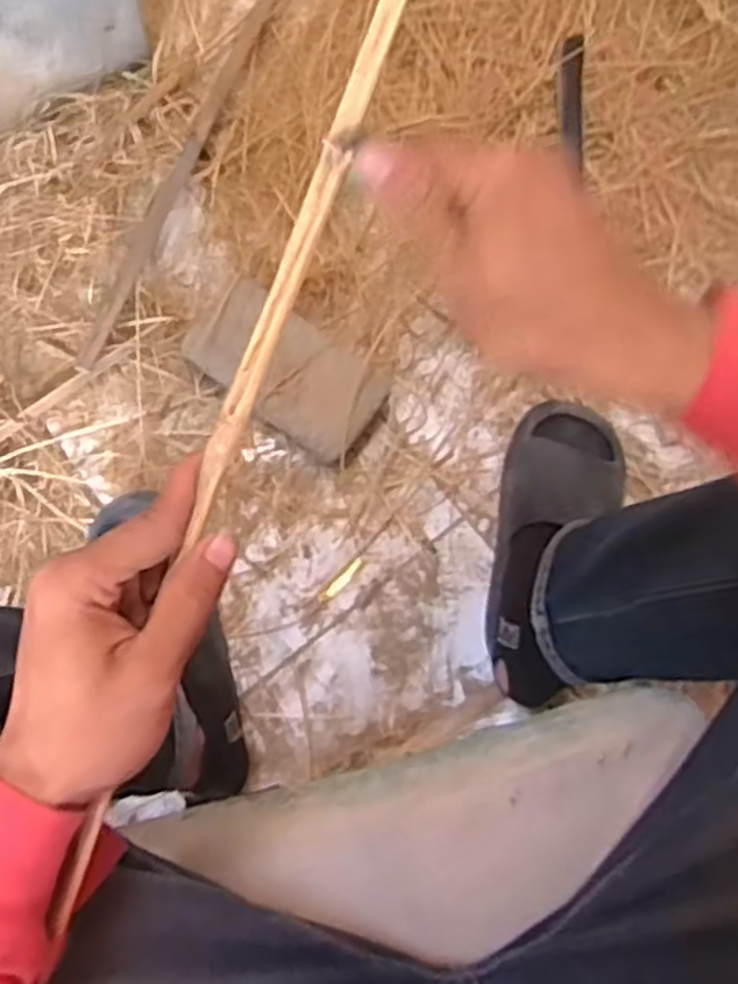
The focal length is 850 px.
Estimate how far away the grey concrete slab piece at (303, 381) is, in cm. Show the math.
Endpoints: (201, 317), (369, 434)
True size ≈ 21.9 cm
Apparent size = √((369 − 201)² + (434 − 317)²) = 205 px
Distance from the camera = focal length × true size / apparent size = 850 × 21.9 / 205 = 90.8 cm
